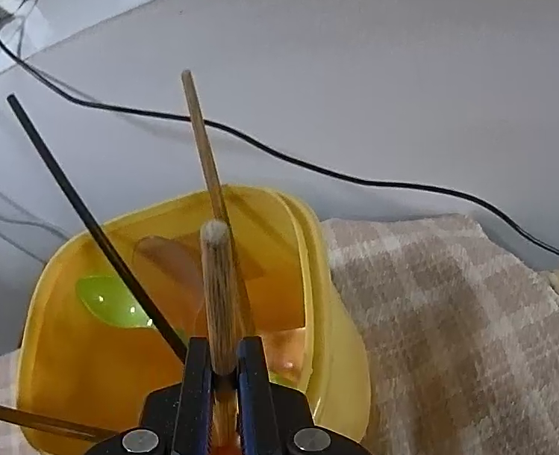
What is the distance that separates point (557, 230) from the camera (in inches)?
10.59

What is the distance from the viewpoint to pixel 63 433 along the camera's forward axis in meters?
0.172

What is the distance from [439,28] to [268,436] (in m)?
0.192

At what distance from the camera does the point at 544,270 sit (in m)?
0.271

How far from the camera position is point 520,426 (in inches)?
7.99

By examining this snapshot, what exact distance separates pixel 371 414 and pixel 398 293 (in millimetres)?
79

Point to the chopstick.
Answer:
(220, 304)

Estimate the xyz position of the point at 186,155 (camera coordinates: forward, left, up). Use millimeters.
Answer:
(334, 68, 54)

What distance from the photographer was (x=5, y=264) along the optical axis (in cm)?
56.9

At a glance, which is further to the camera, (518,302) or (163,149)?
(163,149)

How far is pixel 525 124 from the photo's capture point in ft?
0.762

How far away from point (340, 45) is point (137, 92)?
12.9cm

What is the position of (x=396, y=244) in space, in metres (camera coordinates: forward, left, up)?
(0.307, -0.080, -0.012)

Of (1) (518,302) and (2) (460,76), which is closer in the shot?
(2) (460,76)

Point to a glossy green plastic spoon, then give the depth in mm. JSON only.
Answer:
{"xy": [114, 302], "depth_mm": 221}

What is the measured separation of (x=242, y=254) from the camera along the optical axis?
22.1 centimetres

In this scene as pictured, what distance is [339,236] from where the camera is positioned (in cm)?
32.7

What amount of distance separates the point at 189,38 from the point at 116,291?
0.138 m

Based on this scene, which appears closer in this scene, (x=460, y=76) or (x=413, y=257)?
(x=460, y=76)
